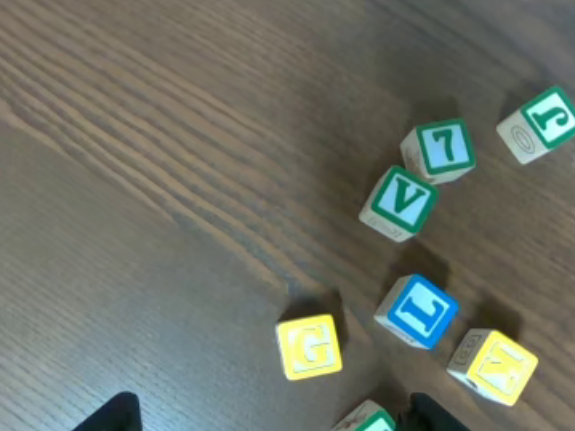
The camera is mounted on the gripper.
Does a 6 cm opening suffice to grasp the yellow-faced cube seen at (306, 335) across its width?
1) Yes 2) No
1) Yes
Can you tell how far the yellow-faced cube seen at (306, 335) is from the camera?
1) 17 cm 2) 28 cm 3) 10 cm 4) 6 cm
2) 28 cm
